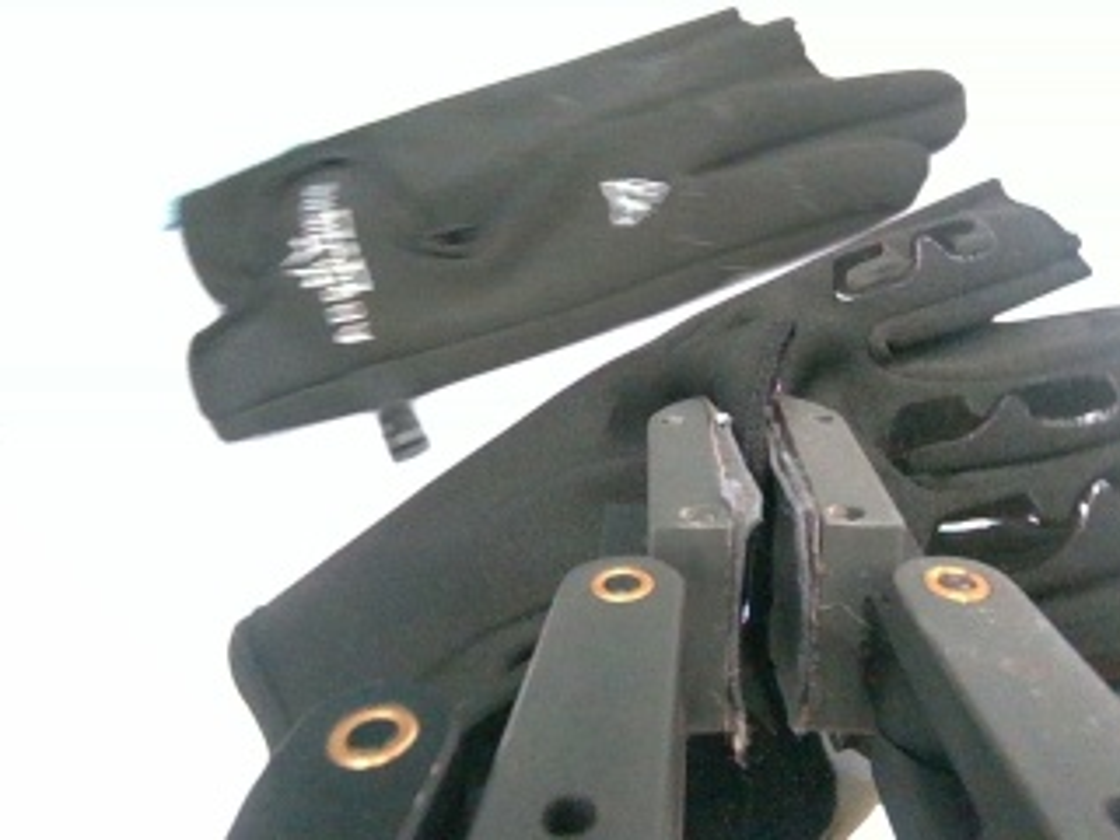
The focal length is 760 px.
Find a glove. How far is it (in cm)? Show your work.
Location: (512, 218)
Edges: (219, 319), (943, 78)
Span in the image = sqrt((943 - 219)^2 + (319 - 78)^2) = 763 px
Real span ≈ 20.8 cm
Distance = focal length * real span / span in the image = 760 * 20.8 / 763 = 20.7 cm
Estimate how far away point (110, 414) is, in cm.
19.6
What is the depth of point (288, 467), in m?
0.183
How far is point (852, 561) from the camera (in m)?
0.075
